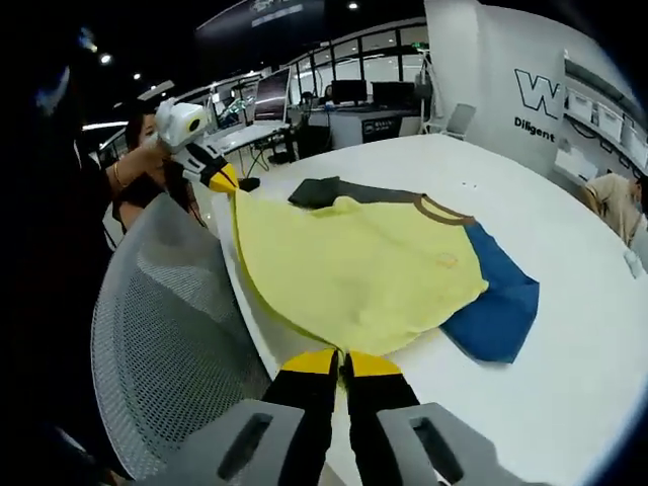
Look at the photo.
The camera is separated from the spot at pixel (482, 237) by 32 centimeters.
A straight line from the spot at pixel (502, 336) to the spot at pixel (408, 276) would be 15 centimeters long.
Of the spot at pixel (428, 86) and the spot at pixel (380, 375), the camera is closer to the spot at pixel (380, 375).
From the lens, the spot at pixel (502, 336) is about 18 centimeters away.
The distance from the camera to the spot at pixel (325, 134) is 233 centimeters.
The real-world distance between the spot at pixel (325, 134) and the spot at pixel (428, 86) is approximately 142 centimeters.
